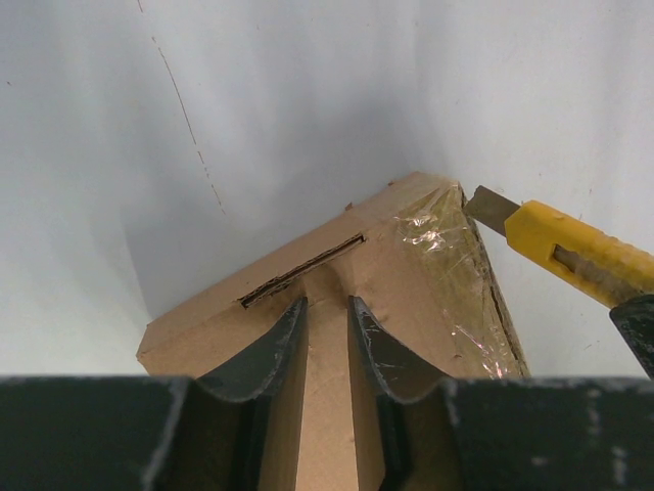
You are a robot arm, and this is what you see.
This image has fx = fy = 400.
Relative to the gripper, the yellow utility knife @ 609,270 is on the right.
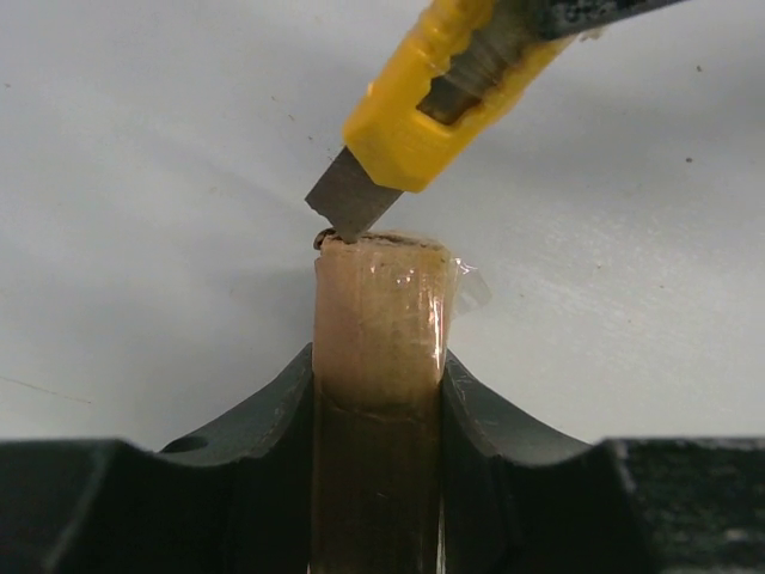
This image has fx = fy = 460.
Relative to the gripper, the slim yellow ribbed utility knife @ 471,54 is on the right.
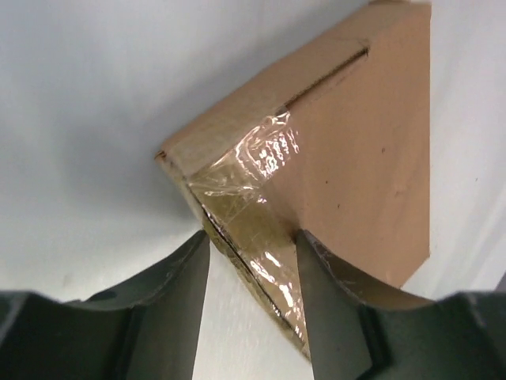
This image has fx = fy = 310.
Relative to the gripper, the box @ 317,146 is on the right.
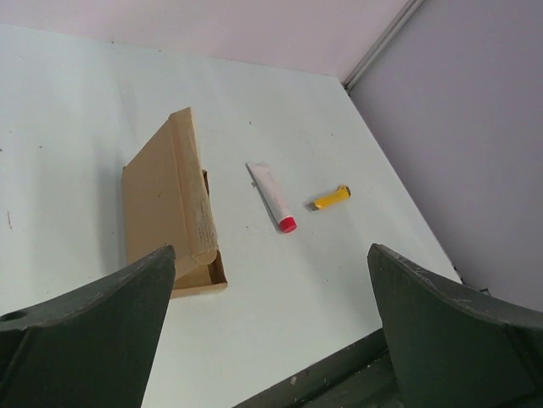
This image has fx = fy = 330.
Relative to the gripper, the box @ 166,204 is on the left.
